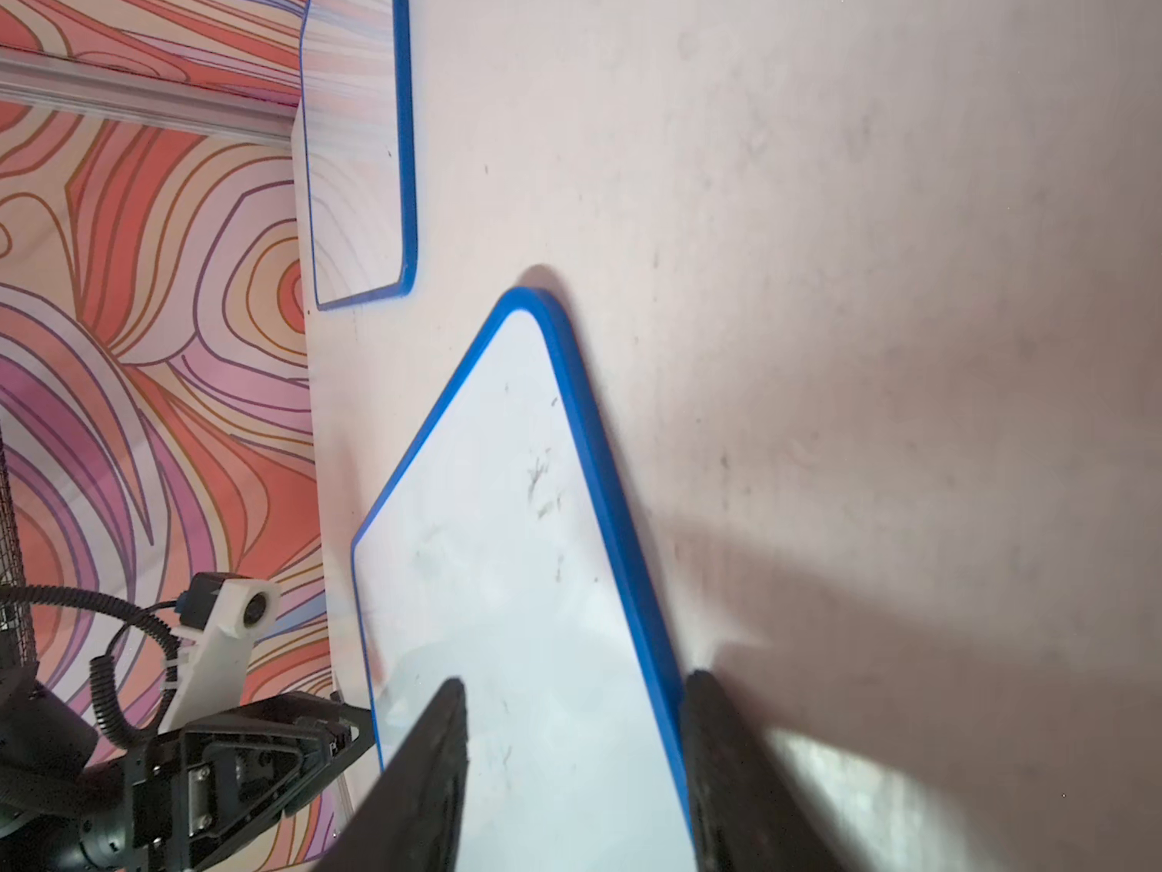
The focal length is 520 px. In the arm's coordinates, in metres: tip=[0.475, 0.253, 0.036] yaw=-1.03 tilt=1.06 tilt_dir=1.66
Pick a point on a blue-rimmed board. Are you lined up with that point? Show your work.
Blue-rimmed board: at (497, 559)
Going straight down, the gripper lands at: (668, 671)
Error right in the picture ≈ -0.080 m
Error up in the picture ≈ -0.002 m
Picture right, in the arm's axes = (cos(yaw), sin(yaw)) = (cos(-1.03), sin(-1.03)) = (0.515, -0.857)
Picture up, in the arm's axes = (-sin(yaw), cos(yaw)) = (0.857, 0.515)
Move = error right × picture right + error up × picture up = -0.080 × (0.515, -0.857) + (-0.002) × (0.857, 0.515) = (-0.043, 0.068) m
Goal = tip + move = (0.475, 0.253) + (-0.043, 0.068) = (0.432, 0.321) m
Distance to move = √((-0.043)² + 0.068²) = 0.080 m
Lined up (within 0.02 m)? 0.080 ≥ 0.02, so no
